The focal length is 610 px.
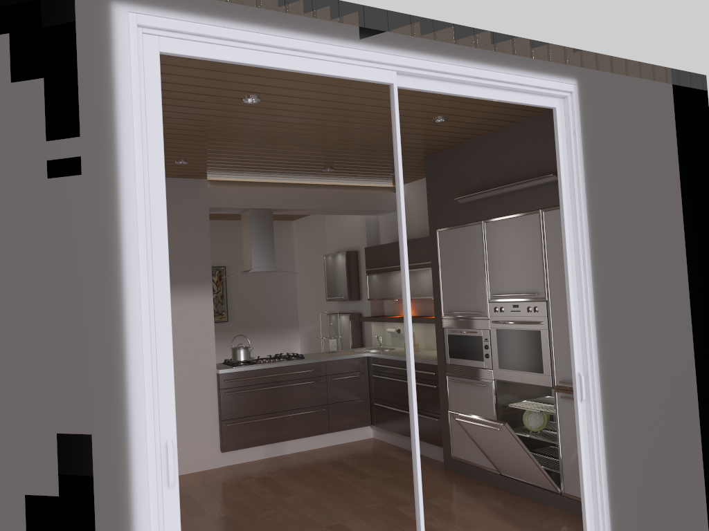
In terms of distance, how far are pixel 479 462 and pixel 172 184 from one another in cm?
362

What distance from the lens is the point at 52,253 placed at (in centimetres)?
202

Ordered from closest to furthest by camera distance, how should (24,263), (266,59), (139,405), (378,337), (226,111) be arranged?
(24,263) < (139,405) < (266,59) < (226,111) < (378,337)

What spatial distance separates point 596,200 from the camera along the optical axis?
10.9 feet

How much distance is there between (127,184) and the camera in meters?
2.15

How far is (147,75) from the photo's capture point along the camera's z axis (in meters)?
2.24

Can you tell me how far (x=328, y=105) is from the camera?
375cm

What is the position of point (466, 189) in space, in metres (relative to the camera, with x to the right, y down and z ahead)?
(0.89, -0.61, 4.91)

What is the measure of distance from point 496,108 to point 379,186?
2815 millimetres

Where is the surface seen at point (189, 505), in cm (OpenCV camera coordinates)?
(-126, 183, 467)

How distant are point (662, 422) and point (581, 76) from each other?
1.99 metres

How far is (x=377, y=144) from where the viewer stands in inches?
190

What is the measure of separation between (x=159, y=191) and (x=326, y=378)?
13.9 feet

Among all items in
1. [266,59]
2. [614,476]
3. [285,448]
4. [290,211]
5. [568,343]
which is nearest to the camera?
[266,59]

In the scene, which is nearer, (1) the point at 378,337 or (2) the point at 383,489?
(2) the point at 383,489

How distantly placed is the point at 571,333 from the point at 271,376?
131 inches

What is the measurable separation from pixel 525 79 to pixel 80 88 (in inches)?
83.2

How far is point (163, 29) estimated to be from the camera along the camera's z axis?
2263 mm

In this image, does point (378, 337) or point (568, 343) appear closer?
point (568, 343)

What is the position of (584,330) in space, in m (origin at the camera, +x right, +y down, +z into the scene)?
(1.22, 0.35, 3.26)

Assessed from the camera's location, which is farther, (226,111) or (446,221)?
(446,221)

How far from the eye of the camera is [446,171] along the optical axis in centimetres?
512

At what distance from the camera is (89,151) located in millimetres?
2096
